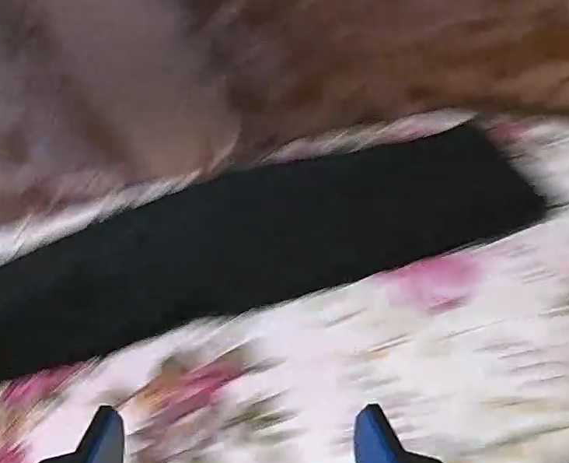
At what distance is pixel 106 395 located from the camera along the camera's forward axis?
0.24 meters

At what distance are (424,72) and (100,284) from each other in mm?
358

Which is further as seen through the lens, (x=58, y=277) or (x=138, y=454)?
(x=58, y=277)

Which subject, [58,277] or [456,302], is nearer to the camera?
[456,302]

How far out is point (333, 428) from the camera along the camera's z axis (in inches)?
7.81

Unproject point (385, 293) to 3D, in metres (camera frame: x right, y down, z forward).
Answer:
(0.058, 0.035, 0.268)

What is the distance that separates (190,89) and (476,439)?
0.35 meters

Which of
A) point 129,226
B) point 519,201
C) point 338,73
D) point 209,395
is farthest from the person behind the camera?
point 338,73

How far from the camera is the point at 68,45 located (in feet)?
1.24

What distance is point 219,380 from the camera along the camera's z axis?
23.5cm

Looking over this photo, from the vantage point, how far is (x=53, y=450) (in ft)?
0.68

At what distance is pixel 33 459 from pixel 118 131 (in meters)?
0.33

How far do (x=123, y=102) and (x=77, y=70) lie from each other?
5.5 centimetres

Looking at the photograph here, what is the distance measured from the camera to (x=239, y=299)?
0.28 m

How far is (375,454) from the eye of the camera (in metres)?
0.10

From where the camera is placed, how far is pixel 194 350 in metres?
0.26

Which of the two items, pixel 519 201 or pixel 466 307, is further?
pixel 519 201

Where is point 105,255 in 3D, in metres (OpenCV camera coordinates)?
(-0.125, 0.015, 0.318)

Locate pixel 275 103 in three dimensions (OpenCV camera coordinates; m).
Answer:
(-0.007, -0.131, 0.479)

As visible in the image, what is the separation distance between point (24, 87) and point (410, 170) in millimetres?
365

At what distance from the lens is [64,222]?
0.44 m

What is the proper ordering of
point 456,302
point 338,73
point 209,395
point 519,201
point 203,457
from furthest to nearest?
point 338,73, point 519,201, point 456,302, point 209,395, point 203,457
